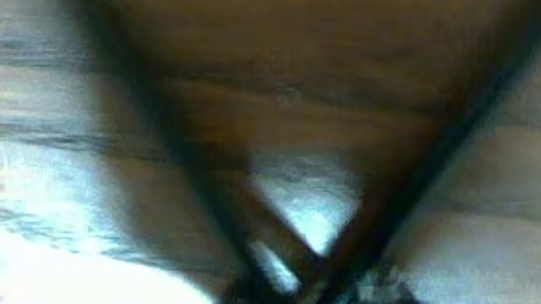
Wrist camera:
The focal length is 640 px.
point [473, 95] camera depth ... 8.3 cm
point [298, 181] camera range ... 9.0 cm
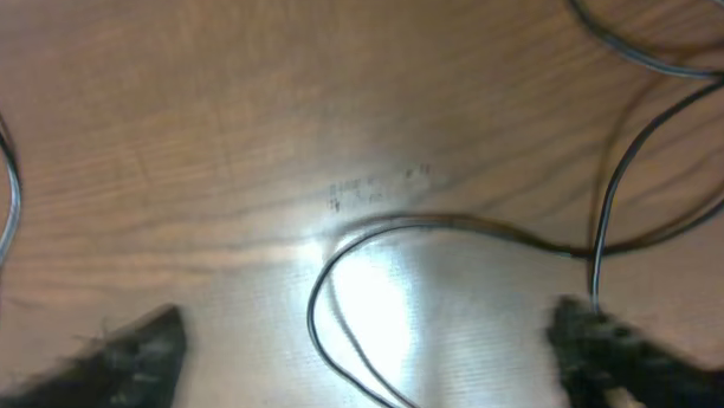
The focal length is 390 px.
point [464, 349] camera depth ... 29.7 cm
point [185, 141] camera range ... 26.7 cm
